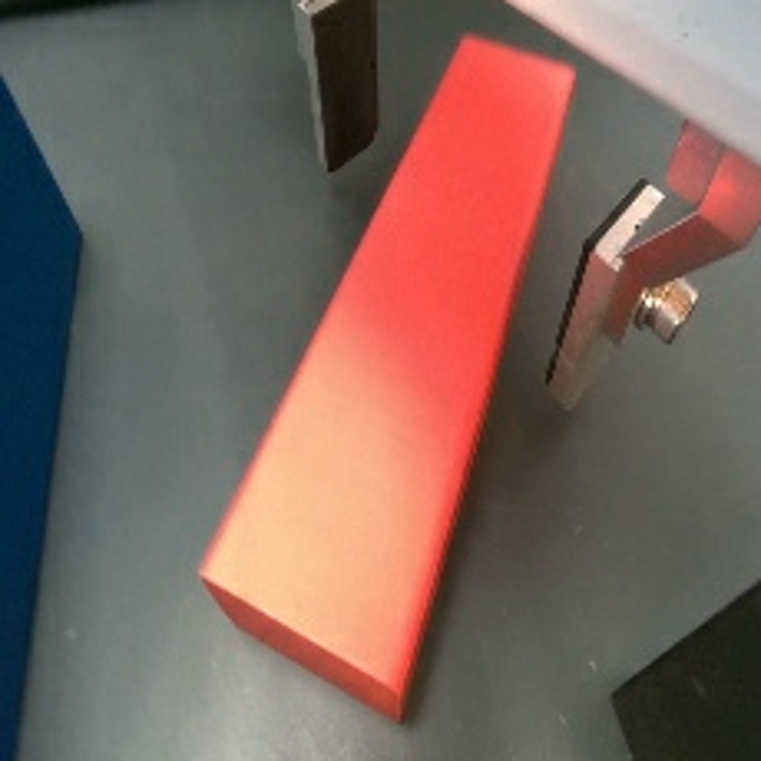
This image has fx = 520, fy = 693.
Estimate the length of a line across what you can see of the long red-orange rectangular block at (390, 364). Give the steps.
Real size ≈ 4.0 cm
Opposite edges: (311, 342), (486, 392)
Size in pixels = √((486 - 311)² + (392 - 342)²) = 182 px
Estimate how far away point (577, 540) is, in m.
0.124
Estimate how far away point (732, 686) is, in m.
0.072
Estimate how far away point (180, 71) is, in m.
0.207
